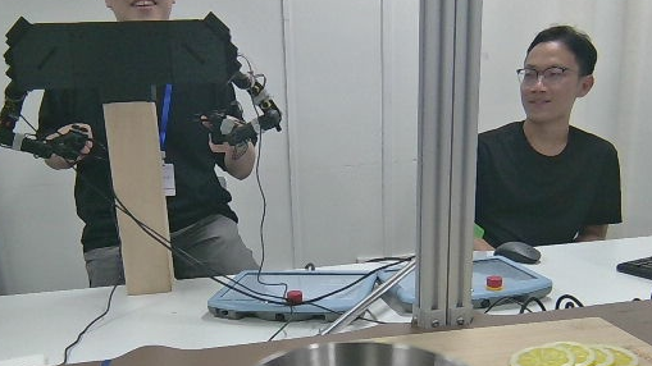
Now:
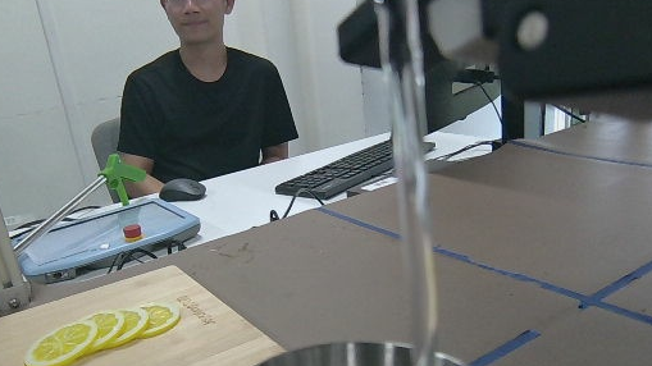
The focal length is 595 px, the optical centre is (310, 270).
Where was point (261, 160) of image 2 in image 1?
[577, 237]
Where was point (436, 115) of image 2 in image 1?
out of view
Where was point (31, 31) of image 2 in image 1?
[372, 96]
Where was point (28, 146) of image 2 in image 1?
[347, 192]
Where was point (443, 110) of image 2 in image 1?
out of view
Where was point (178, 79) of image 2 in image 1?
[517, 149]
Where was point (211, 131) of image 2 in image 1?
[537, 202]
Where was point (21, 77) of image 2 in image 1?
[355, 133]
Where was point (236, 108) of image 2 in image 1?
[566, 183]
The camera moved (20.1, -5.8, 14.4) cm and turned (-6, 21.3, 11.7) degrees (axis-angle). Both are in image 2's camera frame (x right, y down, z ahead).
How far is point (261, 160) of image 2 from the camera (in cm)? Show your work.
Match in image 1: (577, 237)
Lens distortion: small
With the camera's turn undone = (577, 237) rotated by (6, -21.3, -11.7) degrees = (326, 151)
Disparity in x = 326 - 261 = 65 px
Pixels from centre = 326 - 310 = 16 px
Depth = (focal length × move right - pixels from centre × move ahead) / disparity = (595 × 20.1 - 16 × 14.4) / 65 = (11959.5 - 230.4) / 65 = 11729.1 / 65 = 180.4 cm
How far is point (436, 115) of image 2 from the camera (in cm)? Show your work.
Match in image 1: out of view, so can't triangulate
Depth ≈ 101.7 cm
